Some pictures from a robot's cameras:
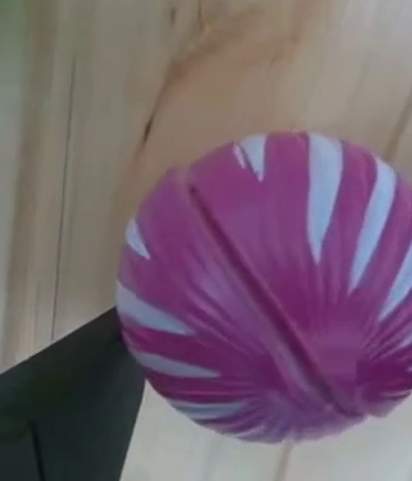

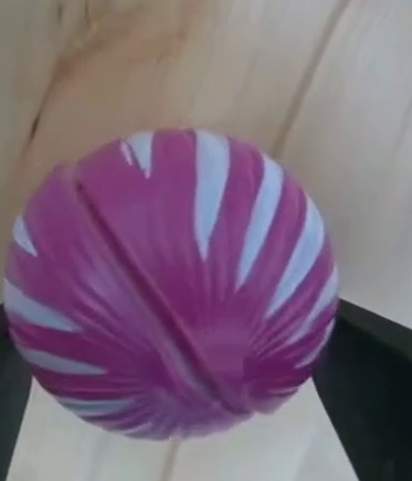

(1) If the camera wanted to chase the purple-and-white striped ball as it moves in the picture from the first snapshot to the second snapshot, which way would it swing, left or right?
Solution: left
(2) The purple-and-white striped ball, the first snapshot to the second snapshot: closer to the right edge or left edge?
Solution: left edge
